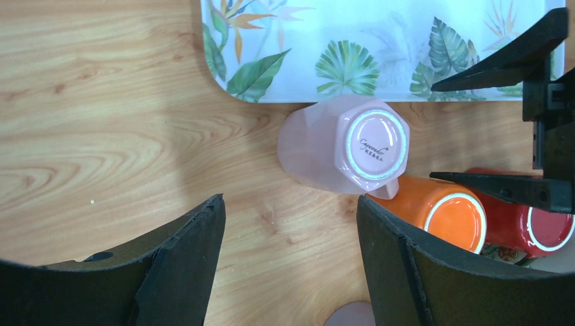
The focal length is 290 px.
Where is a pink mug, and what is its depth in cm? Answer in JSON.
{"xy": [344, 136], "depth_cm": 19.0}
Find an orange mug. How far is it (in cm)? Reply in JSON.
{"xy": [434, 204], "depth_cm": 24.7}
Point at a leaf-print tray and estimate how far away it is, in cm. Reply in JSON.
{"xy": [296, 50], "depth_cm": 28.6}
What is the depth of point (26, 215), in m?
0.23
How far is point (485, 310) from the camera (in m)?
0.05
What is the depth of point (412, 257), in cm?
8.1
